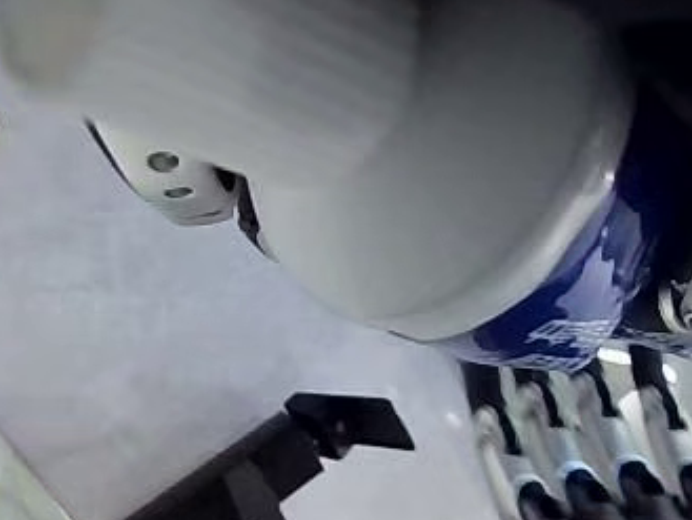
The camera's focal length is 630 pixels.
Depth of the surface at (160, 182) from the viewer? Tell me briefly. Seen from the camera, the surface at (160, 182) lies at a depth of 12.3 centimetres.
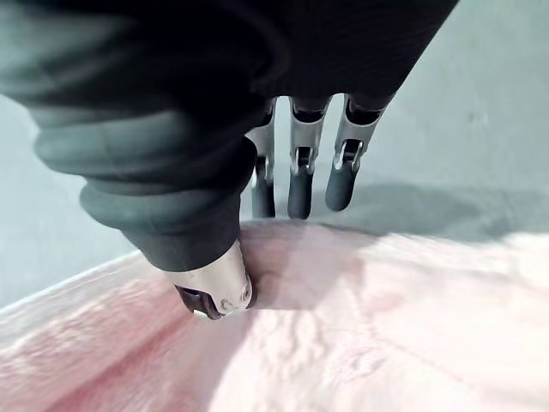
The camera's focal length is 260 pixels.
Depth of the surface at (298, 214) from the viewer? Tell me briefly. Seen from the camera, the surface at (298, 214) lies at a depth of 14.4 centimetres.
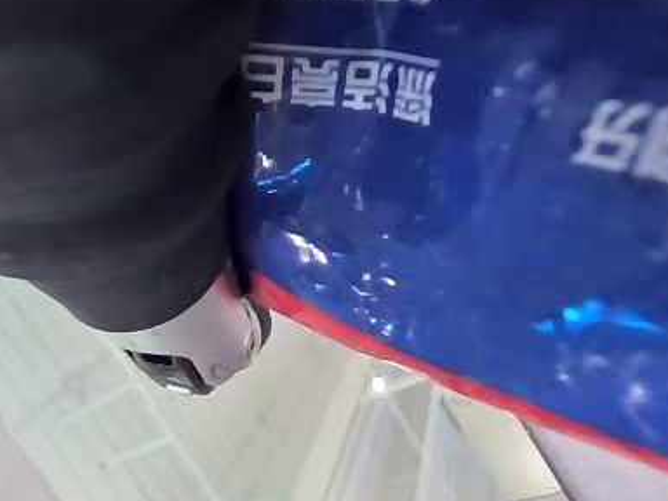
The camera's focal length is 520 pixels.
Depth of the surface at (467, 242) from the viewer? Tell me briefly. Seen from the camera, the surface at (467, 242) lies at a depth of 6.6 centimetres.
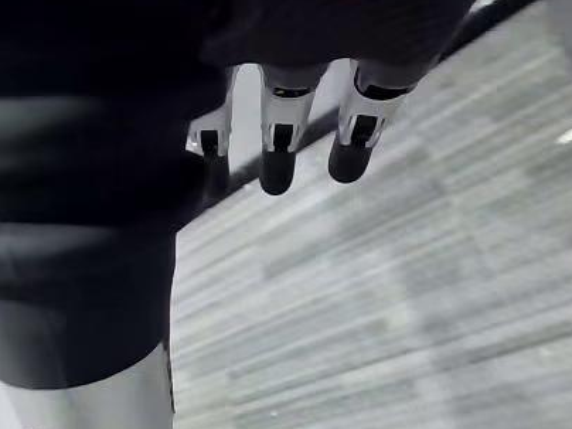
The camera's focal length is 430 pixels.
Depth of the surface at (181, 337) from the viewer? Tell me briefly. Seen from the camera, the surface at (181, 337) lies at a depth of 89.2 centimetres.
